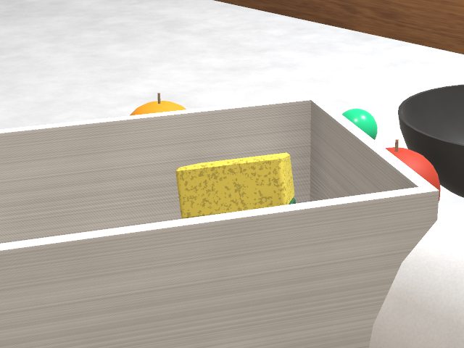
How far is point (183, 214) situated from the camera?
22.64 inches

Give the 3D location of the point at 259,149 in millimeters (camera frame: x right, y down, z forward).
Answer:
(21, -19, 717)

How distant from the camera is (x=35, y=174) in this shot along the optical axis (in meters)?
0.675

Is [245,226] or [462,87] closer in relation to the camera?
[245,226]

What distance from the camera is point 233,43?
4.540 feet

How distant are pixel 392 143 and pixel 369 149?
1.195ft

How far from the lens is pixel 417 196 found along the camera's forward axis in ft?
1.780

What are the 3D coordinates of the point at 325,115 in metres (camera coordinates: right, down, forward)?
(0.069, -0.043, 0.687)

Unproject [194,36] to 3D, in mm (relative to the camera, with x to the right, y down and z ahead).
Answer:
(-57, -210, 1432)

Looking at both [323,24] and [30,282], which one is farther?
[323,24]

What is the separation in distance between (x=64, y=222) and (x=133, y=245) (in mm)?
204

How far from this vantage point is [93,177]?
2.259 ft

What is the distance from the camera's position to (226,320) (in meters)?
0.537

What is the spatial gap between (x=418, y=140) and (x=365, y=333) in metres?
0.269

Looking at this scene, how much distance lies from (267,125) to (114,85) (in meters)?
0.519

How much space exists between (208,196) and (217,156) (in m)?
0.140

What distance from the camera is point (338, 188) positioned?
0.679m

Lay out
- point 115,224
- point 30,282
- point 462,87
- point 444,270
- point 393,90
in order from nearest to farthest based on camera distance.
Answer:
point 444,270 → point 30,282 → point 115,224 → point 462,87 → point 393,90

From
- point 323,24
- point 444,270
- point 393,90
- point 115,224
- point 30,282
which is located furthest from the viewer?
point 323,24

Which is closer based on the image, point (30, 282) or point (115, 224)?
point (30, 282)

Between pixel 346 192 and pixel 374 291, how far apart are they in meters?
0.121

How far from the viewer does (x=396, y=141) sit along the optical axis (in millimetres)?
752

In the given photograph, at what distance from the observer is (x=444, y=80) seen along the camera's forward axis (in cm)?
118.3
